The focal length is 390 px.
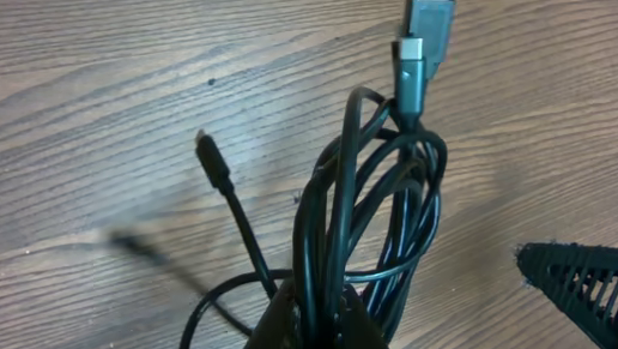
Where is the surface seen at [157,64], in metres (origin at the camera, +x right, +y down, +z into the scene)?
(-0.119, -0.087, 0.308)

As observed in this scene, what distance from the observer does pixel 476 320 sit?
0.36 m

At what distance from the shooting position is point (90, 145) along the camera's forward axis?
29.2 centimetres

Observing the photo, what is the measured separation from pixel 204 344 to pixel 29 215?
156 millimetres

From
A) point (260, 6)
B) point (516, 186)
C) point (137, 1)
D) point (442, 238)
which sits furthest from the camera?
point (516, 186)

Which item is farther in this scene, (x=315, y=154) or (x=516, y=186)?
(x=516, y=186)

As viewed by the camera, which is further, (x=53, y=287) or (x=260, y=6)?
(x=260, y=6)

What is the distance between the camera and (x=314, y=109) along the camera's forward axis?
1.109 feet

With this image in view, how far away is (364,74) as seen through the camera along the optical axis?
0.35 meters

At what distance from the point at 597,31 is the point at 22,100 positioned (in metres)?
0.57

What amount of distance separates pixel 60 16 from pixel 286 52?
17.2 centimetres

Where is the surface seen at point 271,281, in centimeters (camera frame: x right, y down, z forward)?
(-3.0, 8.6, 31.9)

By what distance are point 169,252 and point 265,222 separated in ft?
0.25

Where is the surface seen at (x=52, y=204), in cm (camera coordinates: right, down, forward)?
(-18.3, 2.1, 28.3)

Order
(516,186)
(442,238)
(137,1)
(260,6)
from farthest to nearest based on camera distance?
(516,186) → (442,238) → (260,6) → (137,1)

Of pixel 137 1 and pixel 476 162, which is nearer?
pixel 137 1

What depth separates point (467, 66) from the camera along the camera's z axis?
1.256 feet

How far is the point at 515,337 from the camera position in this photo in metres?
0.38

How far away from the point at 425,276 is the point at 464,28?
24.9 centimetres

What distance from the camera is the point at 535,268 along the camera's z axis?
197 millimetres

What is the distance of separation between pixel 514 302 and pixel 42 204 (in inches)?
16.39

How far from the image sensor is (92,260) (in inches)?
11.32

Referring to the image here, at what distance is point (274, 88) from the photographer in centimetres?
33.1
